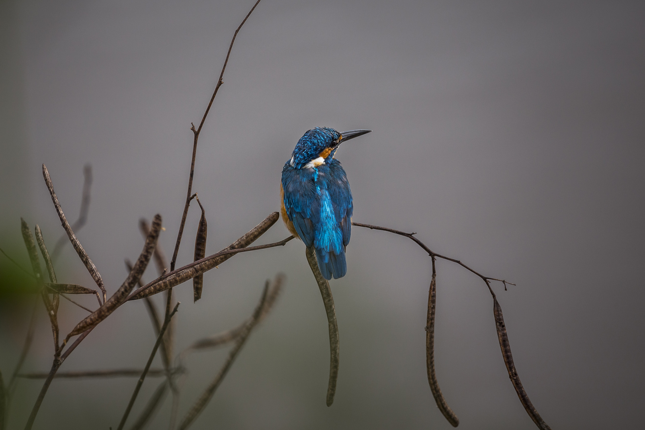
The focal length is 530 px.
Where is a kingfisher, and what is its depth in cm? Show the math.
Position in the image: (320, 198)
Edge pixels: (313, 128), (325, 278)
Size in the image = √((325 − 313)² + (278 − 128)²) = 150 px
Real size ≈ 14.2 cm
Distance from the camera = focal length × real size / size in the image = 530 × 14.2 / 150 = 50.2 cm
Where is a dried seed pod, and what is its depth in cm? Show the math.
Position in the image: (199, 252)
Edge pixels: (195, 301), (198, 198)
Size in the image = √((198 − 195)² + (301 − 198)²) = 103 px
Real size ≈ 8.0 cm
Distance from the camera = focal length × real size / size in the image = 530 × 8.0 / 103 = 41.2 cm
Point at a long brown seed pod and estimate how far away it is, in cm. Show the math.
Position in the image: (331, 322)
Edge pixels: (311, 247), (331, 405)
Size in the image = √((331 − 311)² + (405 − 247)²) = 159 px
Real size ≈ 13.0 cm
Distance from the camera = focal length × real size / size in the image = 530 × 13.0 / 159 = 43.3 cm
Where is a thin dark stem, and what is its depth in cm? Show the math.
Position in the image: (429, 250)
Edge pixels: (352, 221), (514, 284)
Size in the image = √((514 − 352)² + (284 − 221)²) = 174 px
Real size ≈ 12.7 cm
Distance from the camera = focal length × real size / size in the image = 530 × 12.7 / 174 = 38.7 cm
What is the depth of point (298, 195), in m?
0.494
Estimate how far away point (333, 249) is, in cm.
45.1
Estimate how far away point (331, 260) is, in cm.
44.6
